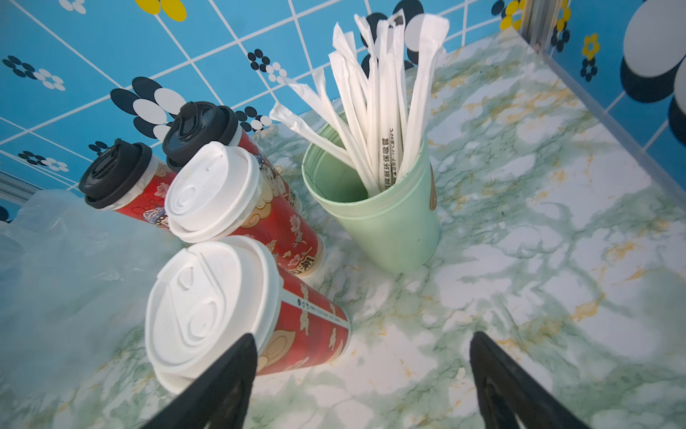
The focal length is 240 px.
[request] Plotting raw top-origin pixel (x, y) centers on a standard y-up chart, which point sits nearer the chart's top, the green cup at pixel (389, 222) or the white-lidded red paper cup at pixel (222, 292)?
[reply] The white-lidded red paper cup
[request] If my eyes are on the green cup at pixel (389, 222) and I'm where the camera is, should I glance right or left to spot the white-lidded red paper cup at pixel (222, 292)?
[reply] Left
[request] After mirroring the image horizontally, which of the two has the smaller x coordinate, the green cup at pixel (389, 222) or the white-lidded red paper cup at pixel (222, 292)?
[reply] The green cup
